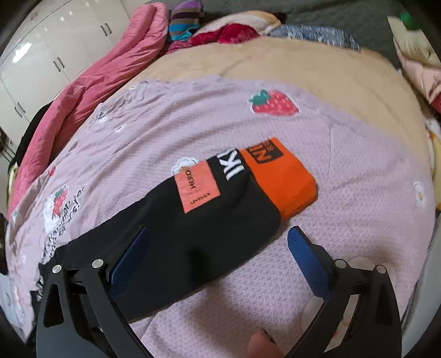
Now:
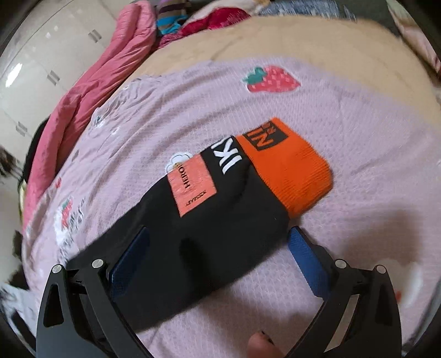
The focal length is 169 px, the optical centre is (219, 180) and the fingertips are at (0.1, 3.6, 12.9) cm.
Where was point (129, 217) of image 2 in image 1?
[131, 213]
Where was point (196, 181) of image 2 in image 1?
[201, 184]
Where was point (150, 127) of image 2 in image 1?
[159, 130]
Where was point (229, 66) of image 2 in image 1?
[237, 85]
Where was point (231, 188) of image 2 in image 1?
[233, 192]
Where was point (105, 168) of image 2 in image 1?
[109, 163]
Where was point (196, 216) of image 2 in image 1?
[200, 214]
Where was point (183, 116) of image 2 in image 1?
[192, 125]
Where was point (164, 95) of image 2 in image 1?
[175, 103]
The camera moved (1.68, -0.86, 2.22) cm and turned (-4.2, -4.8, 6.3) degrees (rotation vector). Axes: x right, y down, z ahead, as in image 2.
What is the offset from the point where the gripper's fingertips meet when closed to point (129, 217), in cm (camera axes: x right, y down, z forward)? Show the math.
In image 1: (131, 213)
Lens distortion: too large to triangulate
Estimated depth ≈ 16.5 cm
Right of the camera ≈ -9.9 cm
Down from the camera ≈ 4.1 cm
Offset = (right, down, depth) − fingertips = (-9.9, 4.1, 16.5) − (0.1, 3.6, 12.9) = (-10.0, 0.5, 3.6) cm
Is that point where the fingertips would close? no
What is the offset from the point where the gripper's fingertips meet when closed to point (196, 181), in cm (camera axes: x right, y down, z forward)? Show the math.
In image 1: (201, 184)
Lens distortion: small
With the camera's turn undone = (201, 184) rotated by (4.2, 4.8, -6.3) degrees = (215, 173)
Parallax in x = 215 − 196 = 19 px
Pixels from centre = 215 − 219 = -4 px
Depth = (focal length × move right − pixels from centre × move ahead) ÷ parallax = (169 × 1.68 − (-4) × 2.22) ÷ 19 = (283.92 − (-8.88)) ÷ 19 = 292.8 ÷ 19 = 15.4 cm
Right of the camera = (x − centre x) × depth ÷ focal length = (196 − 219) × 15.4 ÷ 169 = -2.1 cm
Down from the camera = (y − centre y) × depth ÷ focal length = (181 − 180) × 15.4 ÷ 169 = 0.1 cm
Offset = (right, down, depth) − fingertips = (-2.1, 0.1, 15.4) − (0.1, 3.6, 12.9) = (-2.2, -3.5, 2.5) cm
Is that point where the fingertips would close? no
